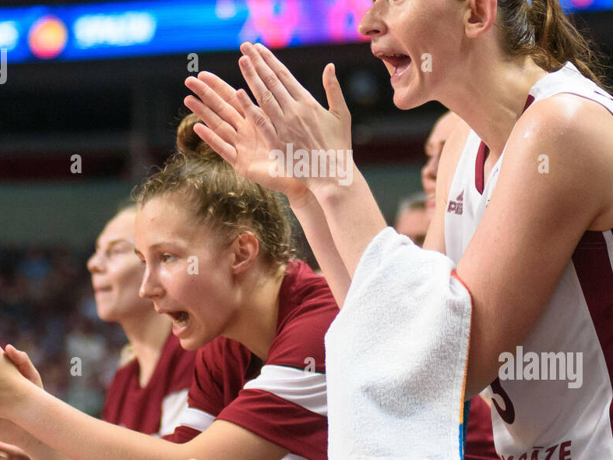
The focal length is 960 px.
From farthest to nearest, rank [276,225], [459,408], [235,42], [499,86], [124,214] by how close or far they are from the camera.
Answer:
[235,42], [124,214], [276,225], [499,86], [459,408]

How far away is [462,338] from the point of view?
3.86ft

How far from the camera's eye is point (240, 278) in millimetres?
1874

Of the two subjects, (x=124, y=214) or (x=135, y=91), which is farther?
(x=135, y=91)

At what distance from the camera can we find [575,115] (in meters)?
1.22

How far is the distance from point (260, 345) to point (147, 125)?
10.1 m

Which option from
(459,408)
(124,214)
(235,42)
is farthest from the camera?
(235,42)

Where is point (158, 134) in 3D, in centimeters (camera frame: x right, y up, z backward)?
(-179, 116, -1160)

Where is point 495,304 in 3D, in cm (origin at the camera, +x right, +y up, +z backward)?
(24, -9, -120)

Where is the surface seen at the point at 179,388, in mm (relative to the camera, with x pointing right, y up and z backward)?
(-337, -421, -2562)

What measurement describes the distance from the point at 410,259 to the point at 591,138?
278 millimetres

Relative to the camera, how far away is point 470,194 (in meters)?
1.51

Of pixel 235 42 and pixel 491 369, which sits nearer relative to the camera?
pixel 491 369

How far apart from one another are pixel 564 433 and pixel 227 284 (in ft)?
2.48

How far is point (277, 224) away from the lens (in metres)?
1.97

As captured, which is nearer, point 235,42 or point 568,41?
point 568,41

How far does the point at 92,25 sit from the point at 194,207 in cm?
949

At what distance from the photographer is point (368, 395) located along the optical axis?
1173mm

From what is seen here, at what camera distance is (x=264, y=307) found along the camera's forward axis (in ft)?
6.21

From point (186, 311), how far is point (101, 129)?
35.8ft

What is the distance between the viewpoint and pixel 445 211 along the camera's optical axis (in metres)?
1.61

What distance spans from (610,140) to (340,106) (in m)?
0.39

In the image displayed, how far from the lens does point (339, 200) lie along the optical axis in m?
1.32
